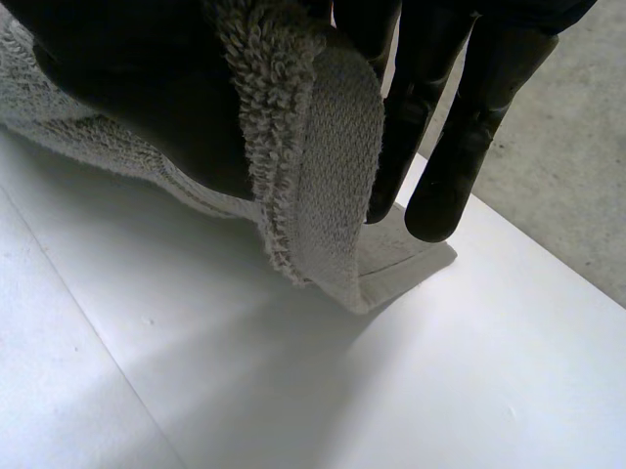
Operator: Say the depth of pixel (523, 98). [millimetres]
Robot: The z-distance from the camera to pixel (523, 98) is 516 millimeters.
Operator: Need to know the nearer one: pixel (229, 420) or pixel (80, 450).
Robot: Of pixel (229, 420) and pixel (80, 450), the one in front from the camera's view is pixel (80, 450).
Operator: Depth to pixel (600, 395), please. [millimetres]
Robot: From where the picture was taken, pixel (600, 395) is about 304 millimeters away.
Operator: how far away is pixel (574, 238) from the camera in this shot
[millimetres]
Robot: Relative to the camera, pixel (574, 238) sits at a depth of 517 millimeters.
